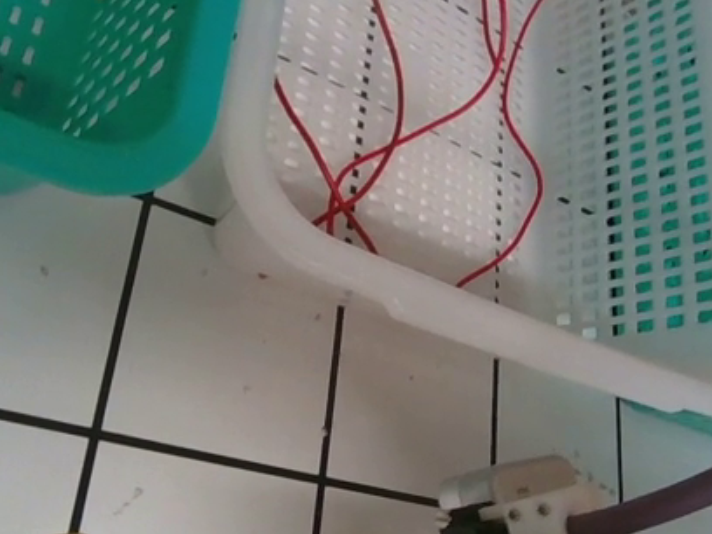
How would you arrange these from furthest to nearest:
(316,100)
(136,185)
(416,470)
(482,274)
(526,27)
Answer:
(526,27) → (482,274) → (316,100) → (416,470) → (136,185)

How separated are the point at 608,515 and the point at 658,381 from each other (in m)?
0.100

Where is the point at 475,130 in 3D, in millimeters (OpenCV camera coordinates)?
(68, -79, 414)

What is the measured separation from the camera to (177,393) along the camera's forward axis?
267mm

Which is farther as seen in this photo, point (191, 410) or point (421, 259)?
point (421, 259)

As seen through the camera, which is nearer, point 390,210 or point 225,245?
point 225,245

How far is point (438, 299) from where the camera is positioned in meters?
0.218

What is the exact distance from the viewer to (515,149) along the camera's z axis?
16.88 inches

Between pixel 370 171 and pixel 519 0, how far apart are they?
0.199 m

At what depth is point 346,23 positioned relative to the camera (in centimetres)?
38.1

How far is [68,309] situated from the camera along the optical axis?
0.830ft

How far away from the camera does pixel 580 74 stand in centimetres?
44.2

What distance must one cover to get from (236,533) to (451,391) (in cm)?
13.5

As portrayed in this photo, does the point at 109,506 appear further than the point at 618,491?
No

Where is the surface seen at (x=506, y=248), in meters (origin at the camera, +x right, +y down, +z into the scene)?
(0.084, -0.010, 0.398)

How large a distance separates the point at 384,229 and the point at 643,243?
0.134 meters

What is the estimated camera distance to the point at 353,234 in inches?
13.30

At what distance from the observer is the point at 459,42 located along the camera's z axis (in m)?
0.431

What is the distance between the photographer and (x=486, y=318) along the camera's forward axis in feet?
0.748

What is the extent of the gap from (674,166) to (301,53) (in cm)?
20.1

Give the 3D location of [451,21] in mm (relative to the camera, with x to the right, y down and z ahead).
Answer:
(56, -147, 432)

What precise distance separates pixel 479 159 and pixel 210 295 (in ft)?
0.629

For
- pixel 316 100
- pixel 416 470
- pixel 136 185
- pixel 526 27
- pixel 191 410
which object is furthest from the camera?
pixel 526 27
